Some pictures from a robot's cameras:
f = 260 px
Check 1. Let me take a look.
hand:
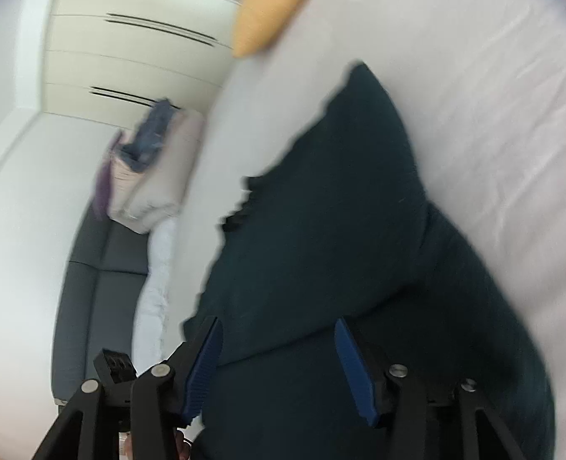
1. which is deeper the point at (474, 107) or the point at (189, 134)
The point at (189, 134) is the farther one.
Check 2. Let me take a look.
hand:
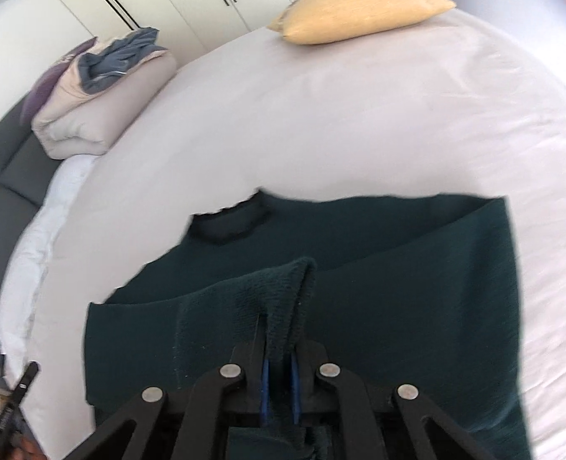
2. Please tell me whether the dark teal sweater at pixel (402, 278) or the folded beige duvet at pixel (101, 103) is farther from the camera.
The folded beige duvet is deeper.
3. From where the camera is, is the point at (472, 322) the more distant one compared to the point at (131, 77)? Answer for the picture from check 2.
nope
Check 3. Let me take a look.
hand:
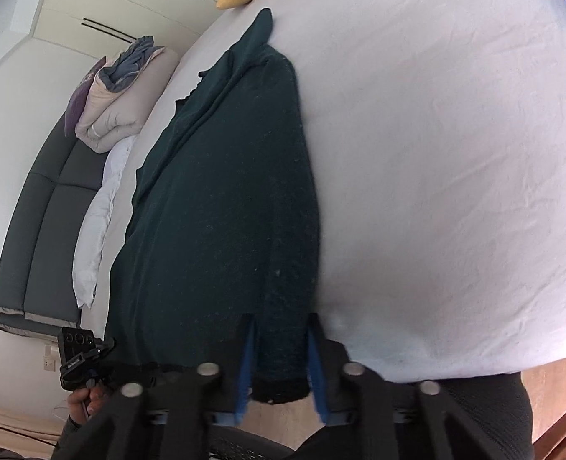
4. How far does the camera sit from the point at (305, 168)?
6.1 inches.
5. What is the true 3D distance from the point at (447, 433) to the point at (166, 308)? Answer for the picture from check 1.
I'd say 46.4 inches.
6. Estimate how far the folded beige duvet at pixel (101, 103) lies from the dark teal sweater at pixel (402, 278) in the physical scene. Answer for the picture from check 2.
46.0 inches
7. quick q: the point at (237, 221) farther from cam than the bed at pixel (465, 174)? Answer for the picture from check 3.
yep
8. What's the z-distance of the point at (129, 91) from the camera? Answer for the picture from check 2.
About 33.9 inches from the camera.
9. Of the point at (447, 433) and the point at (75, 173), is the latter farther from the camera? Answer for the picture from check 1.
yep
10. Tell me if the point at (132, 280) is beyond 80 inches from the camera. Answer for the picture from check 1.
nope
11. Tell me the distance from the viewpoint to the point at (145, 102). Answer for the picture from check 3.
About 46.2 inches.
